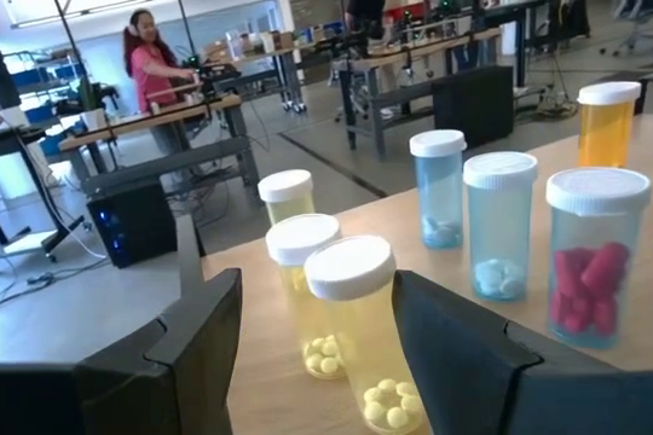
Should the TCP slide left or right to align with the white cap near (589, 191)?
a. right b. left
a. right
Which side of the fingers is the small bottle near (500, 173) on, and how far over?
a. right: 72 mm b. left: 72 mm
a. right: 72 mm
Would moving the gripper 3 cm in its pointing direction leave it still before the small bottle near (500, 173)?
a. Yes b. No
a. Yes
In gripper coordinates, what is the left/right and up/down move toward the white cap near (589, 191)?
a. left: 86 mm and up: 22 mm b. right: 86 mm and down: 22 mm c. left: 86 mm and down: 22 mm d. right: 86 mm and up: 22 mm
d. right: 86 mm and up: 22 mm
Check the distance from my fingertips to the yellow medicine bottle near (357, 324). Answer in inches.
0.5 in
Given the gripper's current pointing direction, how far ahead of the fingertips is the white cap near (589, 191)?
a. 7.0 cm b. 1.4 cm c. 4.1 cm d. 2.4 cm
d. 2.4 cm
